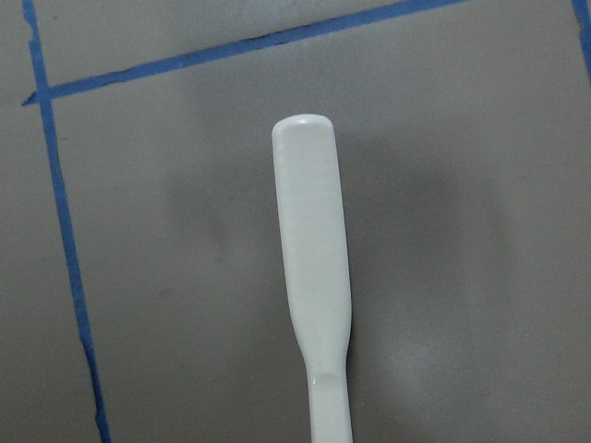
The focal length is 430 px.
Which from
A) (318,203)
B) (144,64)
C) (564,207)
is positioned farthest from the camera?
(144,64)

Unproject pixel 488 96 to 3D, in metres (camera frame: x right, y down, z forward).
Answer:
(0.137, -0.088, 0.305)

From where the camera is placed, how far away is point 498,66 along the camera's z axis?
304mm

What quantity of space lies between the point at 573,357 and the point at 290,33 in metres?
0.310

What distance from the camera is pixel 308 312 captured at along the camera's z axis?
0.849 ft

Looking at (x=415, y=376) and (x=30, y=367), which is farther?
(x=30, y=367)

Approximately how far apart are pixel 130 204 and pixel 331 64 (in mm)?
185

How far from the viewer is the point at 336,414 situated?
0.902ft

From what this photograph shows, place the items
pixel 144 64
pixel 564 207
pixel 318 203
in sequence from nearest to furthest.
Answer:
1. pixel 318 203
2. pixel 564 207
3. pixel 144 64

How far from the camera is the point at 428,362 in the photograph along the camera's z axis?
309 millimetres

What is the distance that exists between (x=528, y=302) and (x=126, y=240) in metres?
0.300

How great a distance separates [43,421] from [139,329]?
0.358ft

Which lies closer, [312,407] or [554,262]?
[312,407]

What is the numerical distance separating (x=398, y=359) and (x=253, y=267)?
126 millimetres

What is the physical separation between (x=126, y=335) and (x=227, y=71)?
0.216 m

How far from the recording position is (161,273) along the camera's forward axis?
12.87 inches

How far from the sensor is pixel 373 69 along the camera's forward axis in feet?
1.023

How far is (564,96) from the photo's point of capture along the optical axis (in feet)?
0.983

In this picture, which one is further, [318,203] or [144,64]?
[144,64]

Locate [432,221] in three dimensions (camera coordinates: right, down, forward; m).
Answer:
(0.098, 0.001, 0.309)

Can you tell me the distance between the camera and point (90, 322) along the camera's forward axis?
33.2 centimetres

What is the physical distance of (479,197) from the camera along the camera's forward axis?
0.306 m

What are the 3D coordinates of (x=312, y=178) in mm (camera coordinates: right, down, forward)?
(10, -25, 261)
